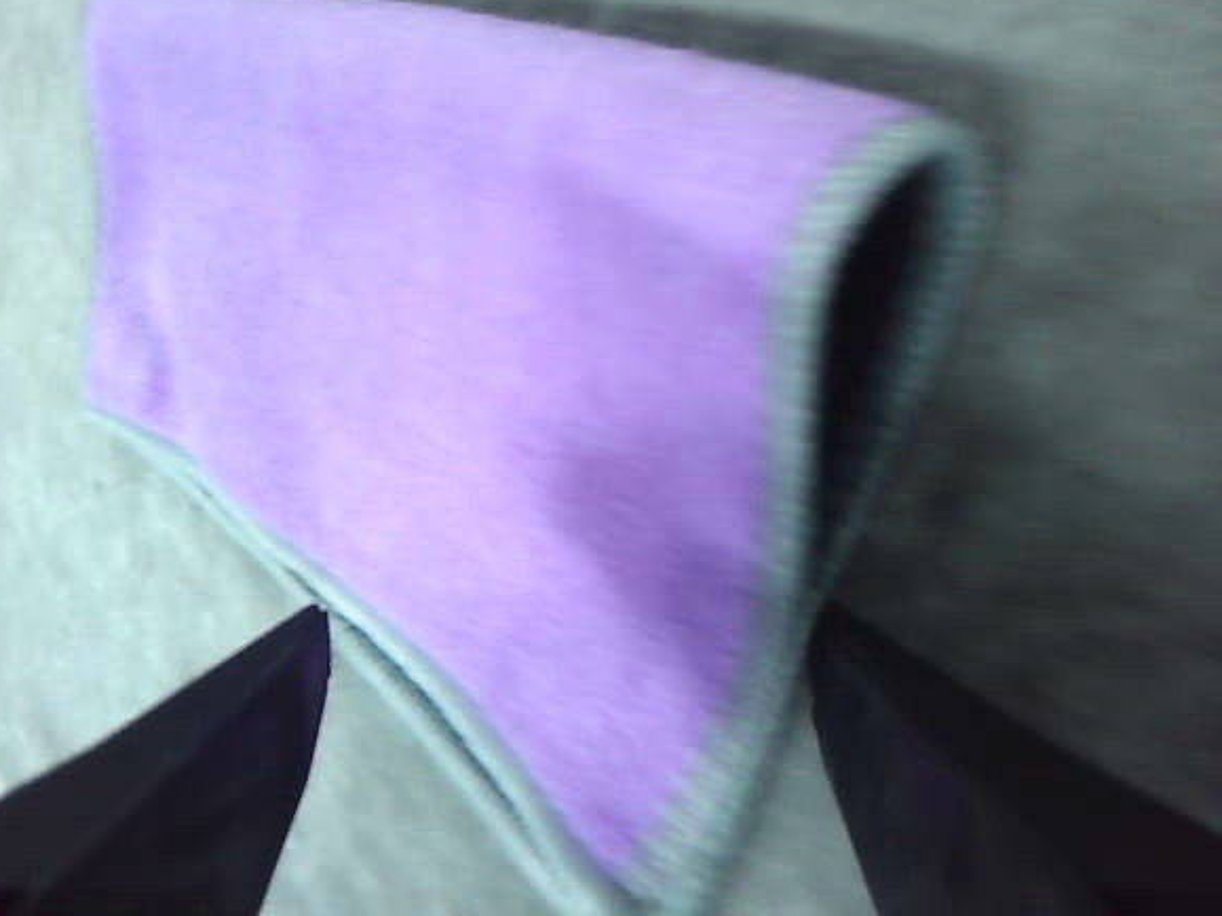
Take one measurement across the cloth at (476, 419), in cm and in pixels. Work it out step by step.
True size ≈ 12.0 cm
Opposite edges: (420, 724), (549, 29)
Apparent size = √((549 - 420)² + (724 - 29)²) = 707 px
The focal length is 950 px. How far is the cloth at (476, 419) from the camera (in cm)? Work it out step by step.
Depth = focal length · true size / apparent size = 950 · 12.0 / 707 = 16.1 cm
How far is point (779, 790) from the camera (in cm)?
12.8
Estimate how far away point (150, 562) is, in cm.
26.9
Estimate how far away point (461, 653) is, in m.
0.161
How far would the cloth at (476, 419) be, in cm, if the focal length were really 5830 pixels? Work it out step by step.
Depth = focal length · true size / apparent size = 5830 · 12.0 / 707 = 99.0 cm
